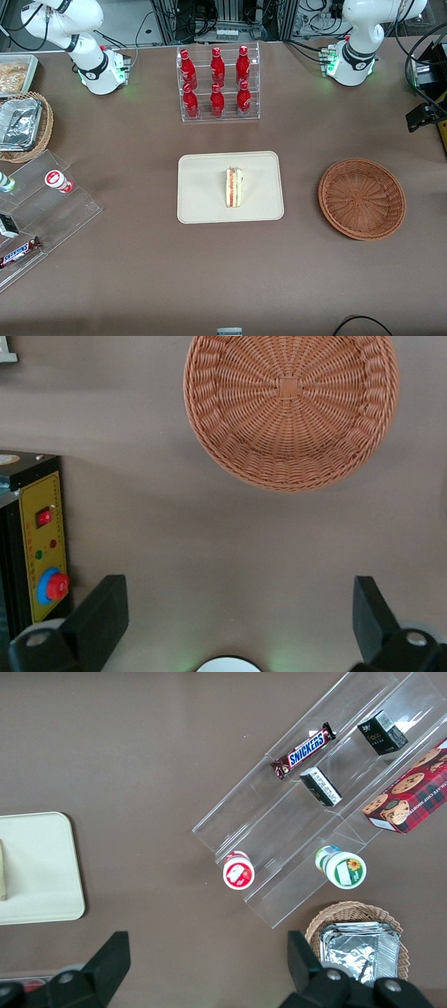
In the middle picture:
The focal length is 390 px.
1. How far must the jaws travel forward to reach the level of the basket at [291, 380] (centimeters)? Tell me briefly.
41.7 centimeters more.
2. My fingers vs the basket at [291, 380]: how far apart, left to right (centimeters)? Tell me briefly.
Estimate: 4.3 centimeters right.
3. Vertical misalignment, gripper frame, to the basket at [291, 380]: how much and which way (centimeters)? Answer in a sentence.
Shift 9.8 centimeters up to line up.
